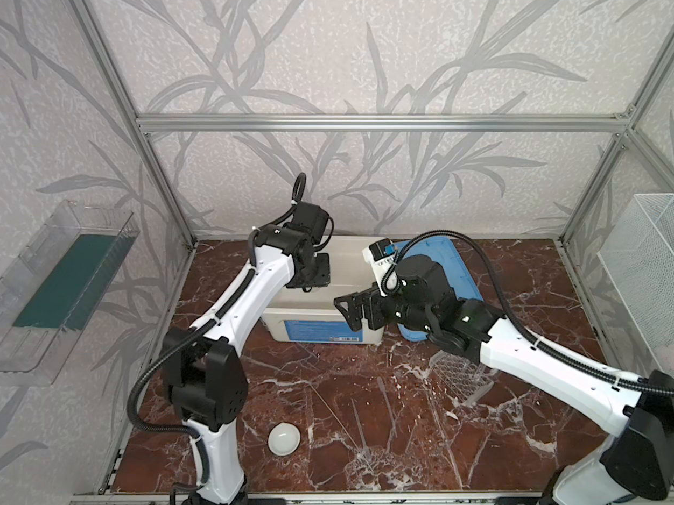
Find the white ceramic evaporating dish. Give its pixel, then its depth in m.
(283, 439), 0.839 m
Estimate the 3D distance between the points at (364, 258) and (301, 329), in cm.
34.3
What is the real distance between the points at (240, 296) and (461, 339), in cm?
31.1
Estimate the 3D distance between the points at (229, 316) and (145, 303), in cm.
65.4
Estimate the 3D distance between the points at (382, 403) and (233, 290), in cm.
49.9
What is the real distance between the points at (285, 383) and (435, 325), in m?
0.50
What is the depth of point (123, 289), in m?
0.96
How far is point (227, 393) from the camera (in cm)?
50.2
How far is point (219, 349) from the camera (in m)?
0.48
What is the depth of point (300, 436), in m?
0.84
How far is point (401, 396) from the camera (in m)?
0.92
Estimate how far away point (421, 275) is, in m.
0.56
